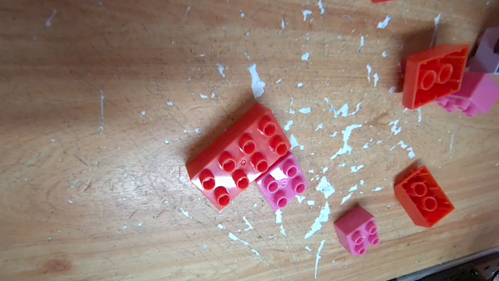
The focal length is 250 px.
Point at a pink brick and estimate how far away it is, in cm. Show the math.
Pixel: (355, 228)
Edges: (345, 214), (369, 246)
Span in the image = sqrt((369 - 345)**2 + (246 - 214)**2) = 40 px
True span ~ 3.6 cm
Distance = focal length * true span / span in the image = 250 * 3.6 / 40 = 22.5 cm
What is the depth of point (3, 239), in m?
0.145
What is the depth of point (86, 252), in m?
0.166
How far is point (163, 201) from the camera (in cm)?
16.9
